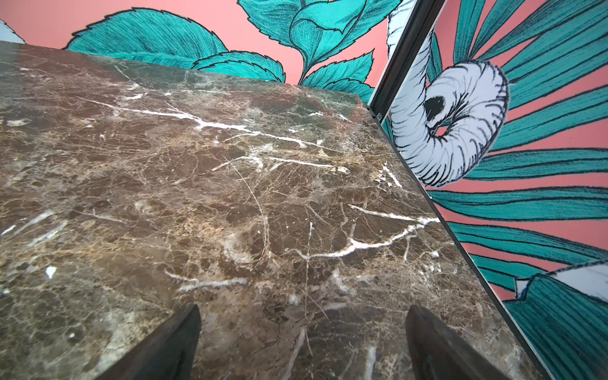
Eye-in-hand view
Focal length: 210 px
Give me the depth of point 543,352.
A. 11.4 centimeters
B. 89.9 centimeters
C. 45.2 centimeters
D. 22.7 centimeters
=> D
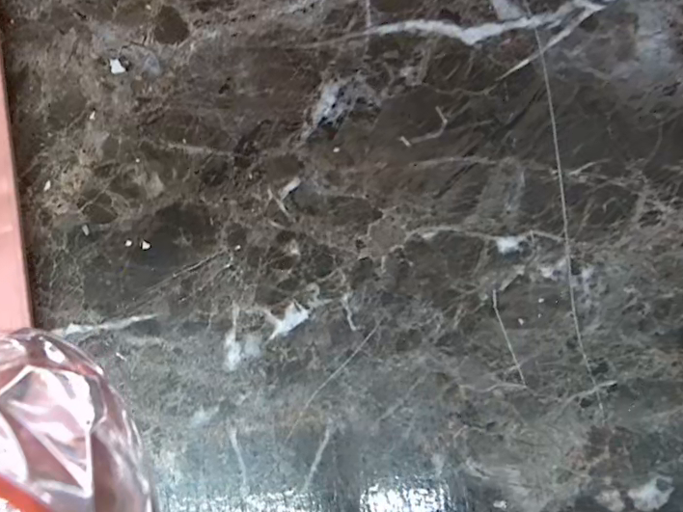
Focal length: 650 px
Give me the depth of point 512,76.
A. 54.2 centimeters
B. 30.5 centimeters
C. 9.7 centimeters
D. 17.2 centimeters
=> B
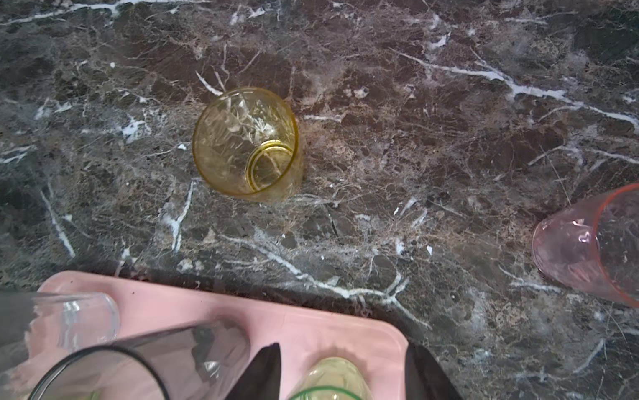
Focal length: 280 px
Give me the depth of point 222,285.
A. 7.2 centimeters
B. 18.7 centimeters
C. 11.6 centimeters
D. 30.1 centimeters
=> D
